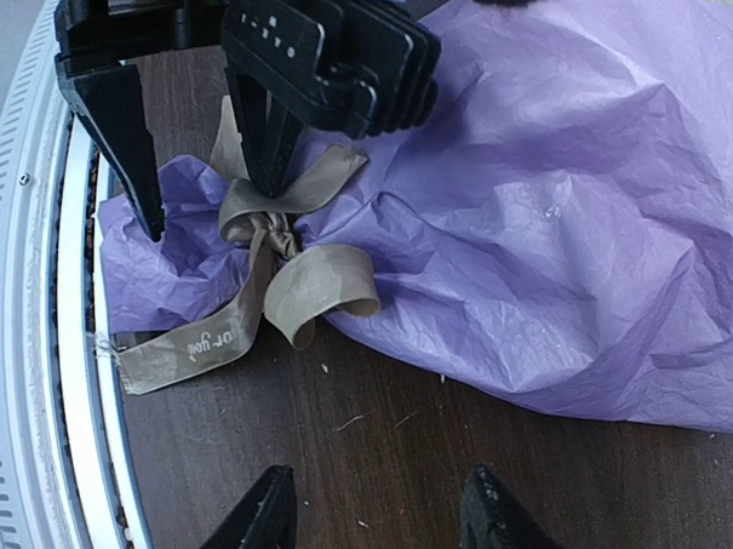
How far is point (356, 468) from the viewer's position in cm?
20.2

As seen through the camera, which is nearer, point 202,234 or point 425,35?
point 425,35

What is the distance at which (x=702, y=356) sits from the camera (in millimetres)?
151

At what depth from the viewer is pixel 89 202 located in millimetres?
232

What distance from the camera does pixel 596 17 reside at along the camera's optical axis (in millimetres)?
103

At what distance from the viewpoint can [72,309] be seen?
210mm

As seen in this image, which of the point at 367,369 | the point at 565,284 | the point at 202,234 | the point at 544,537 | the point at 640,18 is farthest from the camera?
the point at 367,369

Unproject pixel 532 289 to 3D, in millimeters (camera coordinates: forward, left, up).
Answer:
(152, -65, -6)

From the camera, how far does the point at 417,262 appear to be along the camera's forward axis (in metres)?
0.181

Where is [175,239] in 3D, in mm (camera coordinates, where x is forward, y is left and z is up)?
(176, 88, 16)

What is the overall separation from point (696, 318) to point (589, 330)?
0.202 ft

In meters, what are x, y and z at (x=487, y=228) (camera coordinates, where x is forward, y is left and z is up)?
(0.149, -0.045, 0.017)

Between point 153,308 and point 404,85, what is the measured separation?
15.3cm

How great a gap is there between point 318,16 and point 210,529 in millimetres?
233

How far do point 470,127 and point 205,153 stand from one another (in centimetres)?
18.5

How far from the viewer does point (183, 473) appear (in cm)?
19.1

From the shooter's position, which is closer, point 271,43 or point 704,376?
point 271,43

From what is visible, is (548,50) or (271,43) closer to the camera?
(271,43)

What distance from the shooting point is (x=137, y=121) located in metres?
0.111

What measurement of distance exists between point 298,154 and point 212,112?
117mm

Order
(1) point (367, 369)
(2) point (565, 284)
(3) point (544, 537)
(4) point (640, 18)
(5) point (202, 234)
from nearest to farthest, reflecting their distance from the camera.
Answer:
(3) point (544, 537)
(4) point (640, 18)
(2) point (565, 284)
(5) point (202, 234)
(1) point (367, 369)

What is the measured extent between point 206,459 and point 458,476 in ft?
0.451

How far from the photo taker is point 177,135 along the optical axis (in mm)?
252
